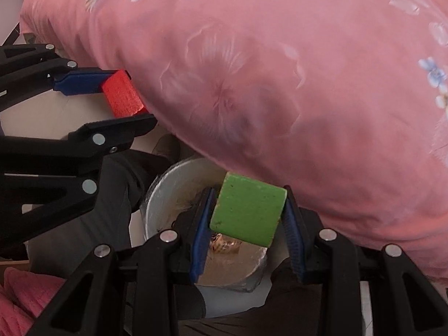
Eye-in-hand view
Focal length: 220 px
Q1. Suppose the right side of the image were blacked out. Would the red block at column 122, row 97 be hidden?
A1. no

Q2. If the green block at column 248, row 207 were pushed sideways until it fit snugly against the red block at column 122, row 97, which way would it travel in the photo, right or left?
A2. left

